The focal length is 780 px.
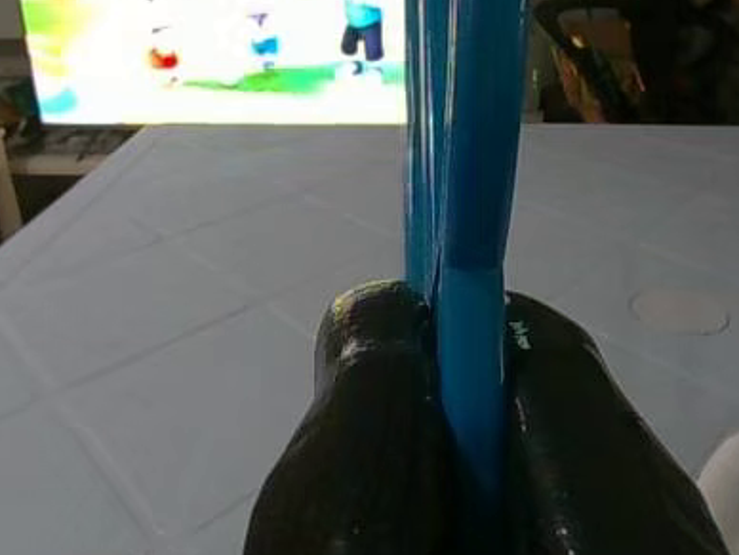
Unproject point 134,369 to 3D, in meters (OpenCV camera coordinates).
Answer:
(-0.107, 0.042, 0.363)

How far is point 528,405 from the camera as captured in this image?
0.223ft

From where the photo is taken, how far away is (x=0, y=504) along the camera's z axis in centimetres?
27.9

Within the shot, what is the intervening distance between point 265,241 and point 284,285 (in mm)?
73

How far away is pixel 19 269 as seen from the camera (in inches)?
18.04

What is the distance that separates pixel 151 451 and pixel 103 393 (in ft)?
0.171

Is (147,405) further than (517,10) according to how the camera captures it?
Yes

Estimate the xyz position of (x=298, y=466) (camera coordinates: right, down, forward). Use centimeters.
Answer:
(-0.6, 1.5, 6.4)

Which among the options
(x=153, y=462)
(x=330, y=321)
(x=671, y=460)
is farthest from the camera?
(x=153, y=462)

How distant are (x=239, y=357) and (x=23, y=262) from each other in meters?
0.177

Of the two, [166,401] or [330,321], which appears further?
[166,401]

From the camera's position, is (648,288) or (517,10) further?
(648,288)

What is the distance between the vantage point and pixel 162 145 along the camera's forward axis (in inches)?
28.46

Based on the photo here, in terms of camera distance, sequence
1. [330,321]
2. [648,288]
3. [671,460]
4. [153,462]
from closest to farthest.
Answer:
[671,460], [330,321], [153,462], [648,288]

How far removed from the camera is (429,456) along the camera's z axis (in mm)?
64

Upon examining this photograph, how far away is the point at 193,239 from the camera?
0.511 m

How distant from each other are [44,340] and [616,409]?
1.200ft

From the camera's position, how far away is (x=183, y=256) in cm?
48.7

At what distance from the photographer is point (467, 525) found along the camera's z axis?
67 millimetres

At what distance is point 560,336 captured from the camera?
77 mm

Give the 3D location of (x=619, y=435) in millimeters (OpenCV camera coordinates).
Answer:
(21, 13, 65)

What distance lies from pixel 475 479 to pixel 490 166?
28 millimetres
